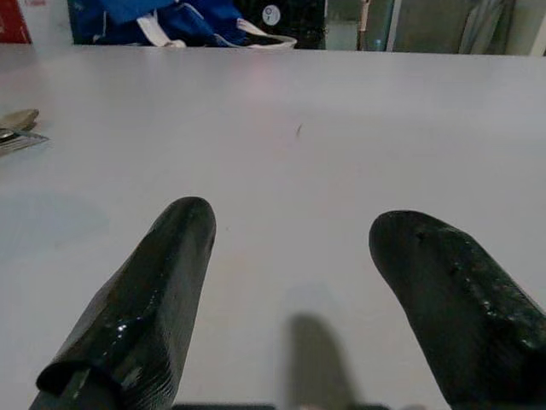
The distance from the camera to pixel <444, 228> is 8 cm.
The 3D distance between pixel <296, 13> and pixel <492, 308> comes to 104 cm.
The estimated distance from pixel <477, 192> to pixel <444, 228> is 16 cm.
